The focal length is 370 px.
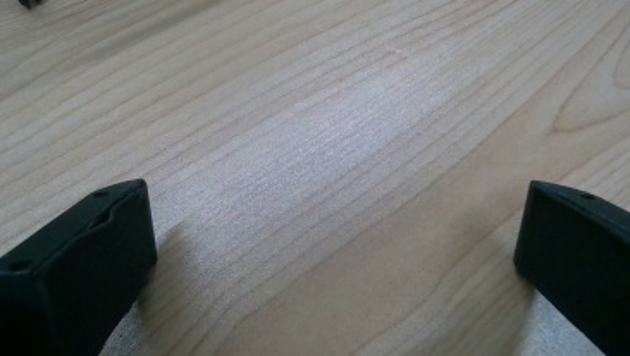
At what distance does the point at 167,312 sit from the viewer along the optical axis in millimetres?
91

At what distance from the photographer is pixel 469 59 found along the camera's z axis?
13.4cm

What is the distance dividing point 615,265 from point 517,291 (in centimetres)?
3.6

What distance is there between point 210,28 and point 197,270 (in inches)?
3.44

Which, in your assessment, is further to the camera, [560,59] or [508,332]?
[560,59]

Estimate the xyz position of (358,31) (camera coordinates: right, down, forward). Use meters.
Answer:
(0.016, -0.054, 0.136)

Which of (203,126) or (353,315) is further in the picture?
(203,126)

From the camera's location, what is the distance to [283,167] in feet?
0.362

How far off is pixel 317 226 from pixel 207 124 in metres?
0.047

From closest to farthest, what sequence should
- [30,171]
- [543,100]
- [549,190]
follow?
[549,190] → [30,171] → [543,100]

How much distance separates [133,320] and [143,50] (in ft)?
0.293

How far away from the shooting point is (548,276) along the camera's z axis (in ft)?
0.264

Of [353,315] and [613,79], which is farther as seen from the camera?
[613,79]

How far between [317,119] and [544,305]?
80 millimetres

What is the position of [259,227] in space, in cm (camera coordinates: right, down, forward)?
(-1.6, 1.4, 10.2)

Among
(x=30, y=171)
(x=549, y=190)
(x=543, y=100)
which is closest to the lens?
(x=549, y=190)

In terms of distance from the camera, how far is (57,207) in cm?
10.0

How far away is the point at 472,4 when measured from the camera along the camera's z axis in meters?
0.146

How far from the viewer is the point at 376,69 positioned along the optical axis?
0.423 feet

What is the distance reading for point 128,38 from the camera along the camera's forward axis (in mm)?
128

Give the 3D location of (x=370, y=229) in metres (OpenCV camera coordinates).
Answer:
(0.015, 0.014, 0.104)

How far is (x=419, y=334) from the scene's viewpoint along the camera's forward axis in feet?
0.305

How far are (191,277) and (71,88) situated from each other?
77 millimetres
